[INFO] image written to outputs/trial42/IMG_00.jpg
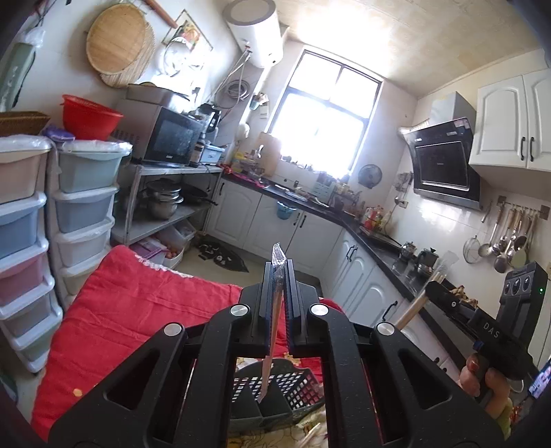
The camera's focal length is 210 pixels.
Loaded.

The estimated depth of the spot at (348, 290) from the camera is 4.5 ft.
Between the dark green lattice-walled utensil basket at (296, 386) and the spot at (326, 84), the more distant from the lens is the spot at (326, 84).
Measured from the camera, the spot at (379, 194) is 7.8 ft away.
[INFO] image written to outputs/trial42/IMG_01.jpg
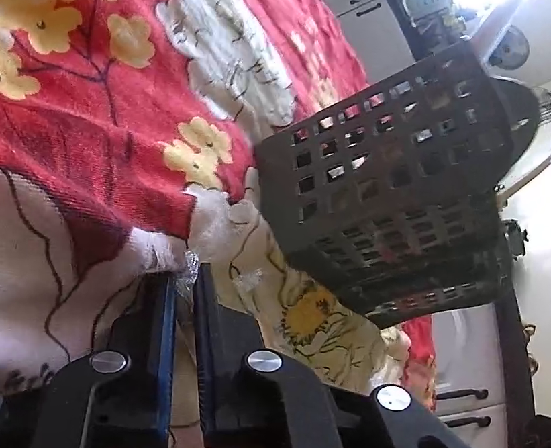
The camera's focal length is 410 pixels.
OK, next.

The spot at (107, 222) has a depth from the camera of 0.3 ft.
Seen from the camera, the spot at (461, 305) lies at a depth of 0.9 ft.
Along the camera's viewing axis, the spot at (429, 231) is 0.6 ft out.
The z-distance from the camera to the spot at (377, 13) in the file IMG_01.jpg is 5.6 ft.
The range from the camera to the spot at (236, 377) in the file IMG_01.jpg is 0.3 ft.
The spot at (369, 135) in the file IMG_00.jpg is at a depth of 7.6 ft.
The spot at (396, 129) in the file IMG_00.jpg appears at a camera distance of 7.3 ft.
